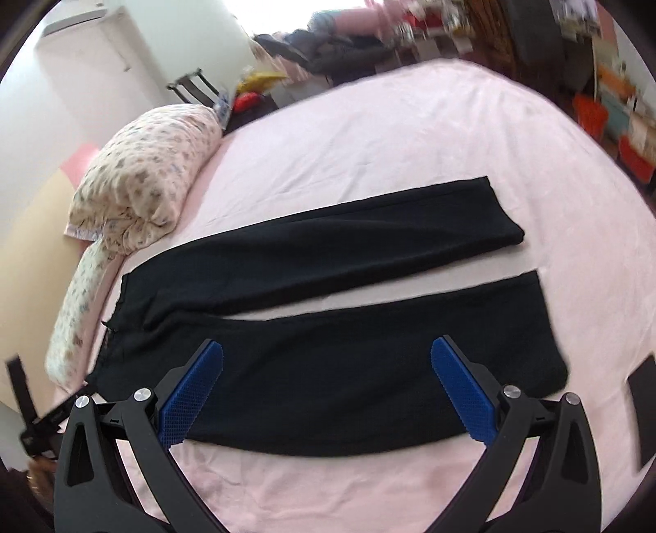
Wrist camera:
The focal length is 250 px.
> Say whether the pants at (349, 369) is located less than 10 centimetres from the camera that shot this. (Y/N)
N
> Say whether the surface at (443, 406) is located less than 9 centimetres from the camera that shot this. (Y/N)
N
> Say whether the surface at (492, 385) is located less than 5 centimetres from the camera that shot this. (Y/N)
N
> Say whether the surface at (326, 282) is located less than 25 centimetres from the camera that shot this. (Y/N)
N
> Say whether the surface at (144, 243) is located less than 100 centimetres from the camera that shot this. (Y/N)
Y
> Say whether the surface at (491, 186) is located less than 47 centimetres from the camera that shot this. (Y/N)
Y
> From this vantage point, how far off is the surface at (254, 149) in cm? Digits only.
72.1
